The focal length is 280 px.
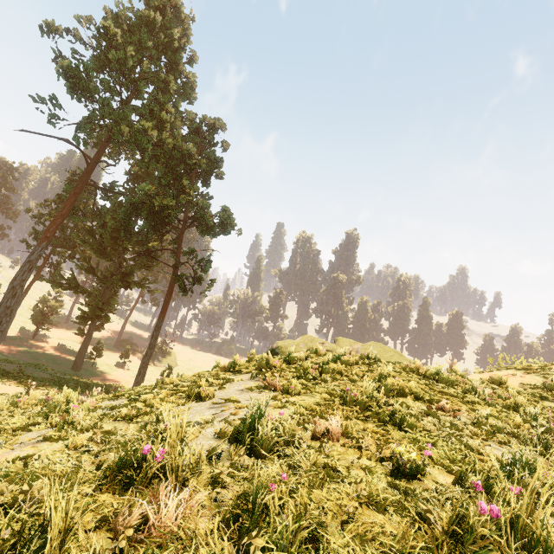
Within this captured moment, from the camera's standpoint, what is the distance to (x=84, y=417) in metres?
3.98

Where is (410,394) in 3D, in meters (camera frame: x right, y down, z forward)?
(2.67, 2.34, 5.52)

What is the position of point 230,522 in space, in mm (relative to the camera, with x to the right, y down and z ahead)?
(-233, 1233, 1392)

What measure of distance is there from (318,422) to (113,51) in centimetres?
3359

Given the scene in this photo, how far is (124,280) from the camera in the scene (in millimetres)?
33500

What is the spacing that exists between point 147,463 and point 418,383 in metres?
6.75

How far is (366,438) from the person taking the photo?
294cm

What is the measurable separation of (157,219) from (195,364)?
148 ft

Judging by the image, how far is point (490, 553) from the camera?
1227mm

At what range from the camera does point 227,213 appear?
2688 cm

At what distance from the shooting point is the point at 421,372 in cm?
800

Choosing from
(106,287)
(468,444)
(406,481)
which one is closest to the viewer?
(406,481)

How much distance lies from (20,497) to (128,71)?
3262 cm

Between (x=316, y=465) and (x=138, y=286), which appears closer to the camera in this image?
(x=316, y=465)

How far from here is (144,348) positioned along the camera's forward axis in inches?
2611

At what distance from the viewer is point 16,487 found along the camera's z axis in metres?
1.92

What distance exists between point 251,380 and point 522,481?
17.2 ft

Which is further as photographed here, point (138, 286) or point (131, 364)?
point (131, 364)

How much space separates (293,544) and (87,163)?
34697 mm

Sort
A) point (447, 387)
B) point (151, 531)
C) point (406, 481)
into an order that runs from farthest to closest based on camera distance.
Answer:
point (447, 387), point (406, 481), point (151, 531)

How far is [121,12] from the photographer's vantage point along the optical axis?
25406 mm

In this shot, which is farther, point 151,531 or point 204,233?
point 204,233

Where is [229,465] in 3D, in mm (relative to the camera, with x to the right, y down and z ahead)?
(-354, 1411, 2076)
